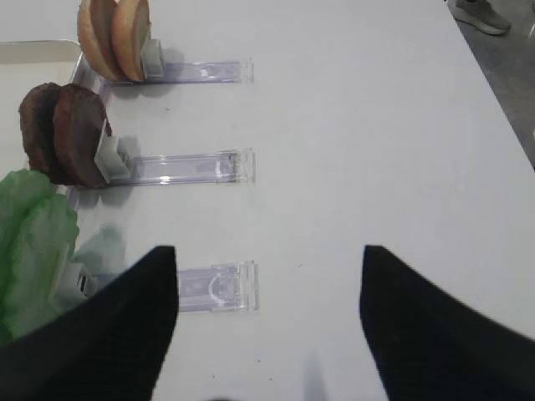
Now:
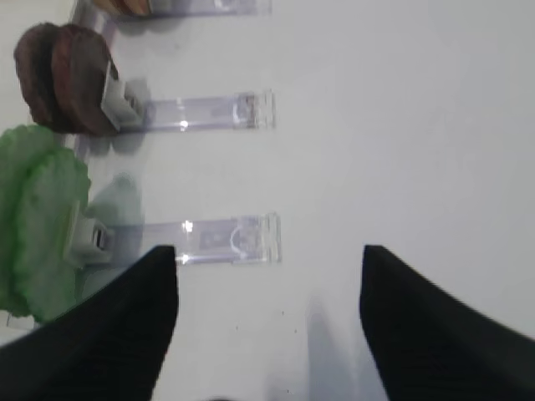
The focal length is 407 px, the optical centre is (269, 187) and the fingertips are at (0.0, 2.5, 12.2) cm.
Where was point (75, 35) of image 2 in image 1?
[77, 94]
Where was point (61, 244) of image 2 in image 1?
[47, 286]
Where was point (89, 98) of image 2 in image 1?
[85, 151]
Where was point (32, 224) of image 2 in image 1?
[25, 260]
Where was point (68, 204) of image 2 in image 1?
[57, 248]
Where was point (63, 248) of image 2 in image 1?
[48, 290]
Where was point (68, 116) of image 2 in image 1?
[63, 166]
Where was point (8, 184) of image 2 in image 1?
[7, 221]
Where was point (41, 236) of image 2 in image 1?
[31, 274]
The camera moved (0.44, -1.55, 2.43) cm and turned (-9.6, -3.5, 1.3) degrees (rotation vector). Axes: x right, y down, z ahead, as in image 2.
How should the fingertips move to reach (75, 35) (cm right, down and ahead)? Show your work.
Match in image 1: (77, 94)
Lens distortion: small
Without the rotation = (77, 94) rotated by (9.6, 3.5, -1.3) degrees = (95, 27)
Disparity in x = 95 - 75 = 20 px
Pixels from centre = 95 - 269 = -174 px
Depth = (focal length × move right - pixels from centre × move ahead) / disparity = (407 × 0.44 - (-174) × 2.43) / 20 = (179.08 - (-422.82)) / 20 = 601.9 / 20 = 30.1 cm
Right of the camera ≈ -14.2 cm
Down from the camera ≈ -11.2 cm
From the fingertips = (right, down, depth) - fingertips = (-14.2, -11.2, 30.1) - (0.0, 2.5, 12.2) = (-14.2, -13.7, 17.9) cm
Is that point where the fingertips would close? no
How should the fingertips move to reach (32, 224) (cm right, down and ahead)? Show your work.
Match in image 1: (25, 260)
Lens distortion: small
Without the rotation = (25, 260) rotated by (9.6, 3.5, -1.3) degrees = (62, 195)
Disparity in x = 62 - 32 = 30 px
Pixels from centre = 62 - 269 = -207 px
Depth = (focal length × move right - pixels from centre × move ahead) / disparity = (407 × 0.44 - (-207) × 2.43) / 30 = (179.08 - (-503.01)) / 30 = 682.09 / 30 = 22.7 cm
Right of the camera = (x - centre x) × depth / focal length = (32 - 269) × 22.7 / 407 = -13.2 cm
Down from the camera = (y - centre y) × depth / focal length = (224 - 187) × 22.7 / 407 = 2.1 cm
From the fingertips = (right, down, depth) - fingertips = (-13.2, 2.1, 22.7) - (0.0, 2.5, 12.2) = (-13.2, -0.4, 10.5) cm
Is that point where the fingertips would close? no
